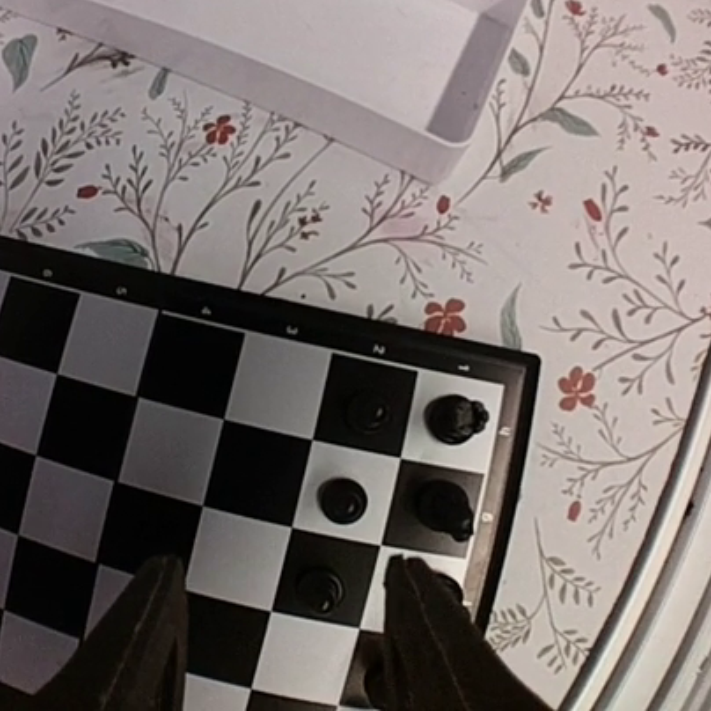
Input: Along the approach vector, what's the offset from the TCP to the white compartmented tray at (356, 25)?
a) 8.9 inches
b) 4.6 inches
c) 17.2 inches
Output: a
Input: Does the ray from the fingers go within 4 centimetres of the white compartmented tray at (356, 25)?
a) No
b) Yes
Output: a
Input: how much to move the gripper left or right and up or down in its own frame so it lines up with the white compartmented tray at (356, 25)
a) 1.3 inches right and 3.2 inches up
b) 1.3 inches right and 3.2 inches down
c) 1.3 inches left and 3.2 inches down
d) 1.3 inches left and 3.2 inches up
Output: a
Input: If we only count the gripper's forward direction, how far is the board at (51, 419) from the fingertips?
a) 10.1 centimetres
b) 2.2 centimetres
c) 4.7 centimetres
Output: a
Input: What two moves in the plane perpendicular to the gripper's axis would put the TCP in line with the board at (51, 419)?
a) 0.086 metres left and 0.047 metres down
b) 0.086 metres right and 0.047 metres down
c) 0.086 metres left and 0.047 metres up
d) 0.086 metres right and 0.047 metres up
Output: a
